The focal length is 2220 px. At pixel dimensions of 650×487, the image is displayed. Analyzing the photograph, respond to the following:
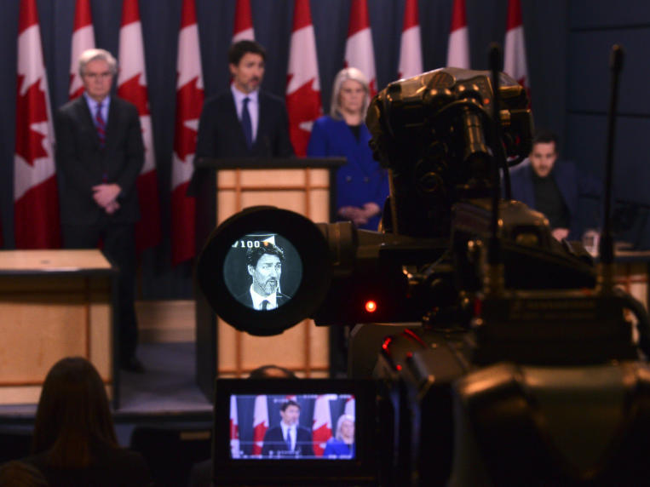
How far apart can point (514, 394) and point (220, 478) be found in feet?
1.97

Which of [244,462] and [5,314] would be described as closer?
[244,462]

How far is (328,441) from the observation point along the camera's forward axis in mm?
2207

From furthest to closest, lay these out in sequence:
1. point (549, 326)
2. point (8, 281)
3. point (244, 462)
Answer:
point (8, 281)
point (244, 462)
point (549, 326)

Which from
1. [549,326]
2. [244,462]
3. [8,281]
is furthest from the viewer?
[8,281]

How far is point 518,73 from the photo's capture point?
540 inches

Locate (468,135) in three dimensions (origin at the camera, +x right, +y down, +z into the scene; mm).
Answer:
(129, -97, 1998)

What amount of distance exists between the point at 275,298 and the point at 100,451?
3837 mm

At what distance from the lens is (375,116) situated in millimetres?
2228

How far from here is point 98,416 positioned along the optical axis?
5832 millimetres

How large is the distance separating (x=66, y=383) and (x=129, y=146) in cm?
572

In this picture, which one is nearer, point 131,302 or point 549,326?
point 549,326

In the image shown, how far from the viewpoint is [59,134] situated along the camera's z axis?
11.3m

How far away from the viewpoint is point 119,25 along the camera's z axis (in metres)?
13.3

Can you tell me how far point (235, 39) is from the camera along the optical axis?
13080 millimetres

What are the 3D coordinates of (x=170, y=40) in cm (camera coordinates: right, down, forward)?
(-94, -123, 1346)

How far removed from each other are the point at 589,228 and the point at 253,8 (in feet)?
8.09

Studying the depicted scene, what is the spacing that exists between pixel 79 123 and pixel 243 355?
173 centimetres

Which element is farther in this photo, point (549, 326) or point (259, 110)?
point (259, 110)

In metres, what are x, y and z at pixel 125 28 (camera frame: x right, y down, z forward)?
(-1.16, -1.25, 12.86)

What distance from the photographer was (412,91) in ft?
6.99

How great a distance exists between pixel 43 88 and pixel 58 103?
0.57 meters

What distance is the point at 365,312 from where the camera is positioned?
212 cm
